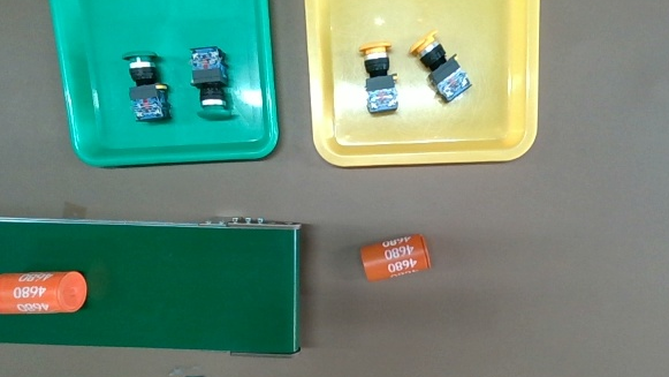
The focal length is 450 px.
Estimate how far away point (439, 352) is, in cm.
59.8
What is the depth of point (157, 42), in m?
0.54
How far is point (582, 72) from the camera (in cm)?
53.4
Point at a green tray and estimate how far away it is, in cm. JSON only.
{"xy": [119, 1], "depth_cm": 53.1}
